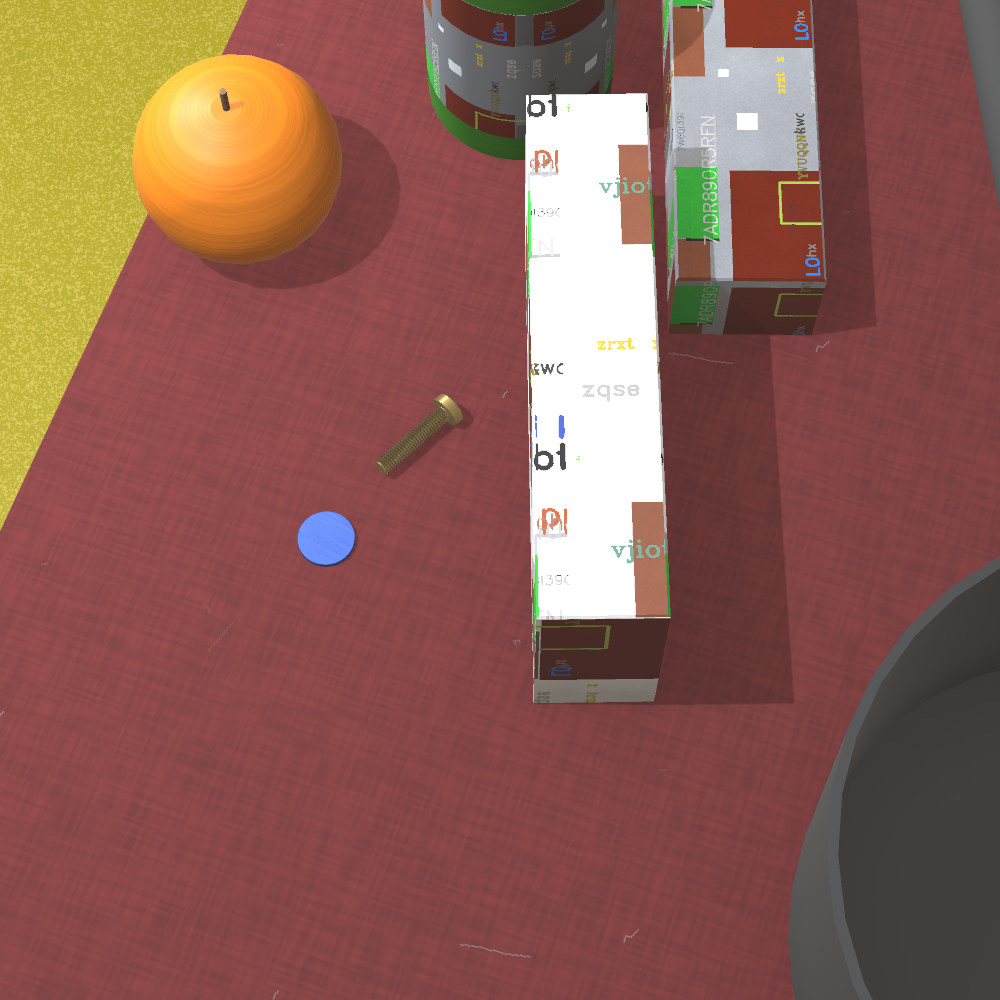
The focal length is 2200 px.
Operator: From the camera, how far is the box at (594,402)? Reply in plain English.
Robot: The distance between the camera and the box at (594,402) comes out to 26.4 inches.
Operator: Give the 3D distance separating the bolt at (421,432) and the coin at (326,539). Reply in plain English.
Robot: The estimated distance from the coin at (326,539) to the bolt at (421,432) is 1.9 inches.
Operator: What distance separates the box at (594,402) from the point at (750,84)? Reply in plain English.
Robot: Going straight from the box at (594,402) to the point at (750,84) covers 6.3 inches.
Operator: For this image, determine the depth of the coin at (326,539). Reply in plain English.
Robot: The coin at (326,539) is at a depth of 29.2 inches.
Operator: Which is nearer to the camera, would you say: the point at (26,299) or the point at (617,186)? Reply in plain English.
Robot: Out of the point at (26,299) and the point at (617,186), closest to the camera is the point at (617,186).
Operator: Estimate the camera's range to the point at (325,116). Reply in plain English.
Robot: Measured from the camera, the point at (325,116) is 29.6 inches away.
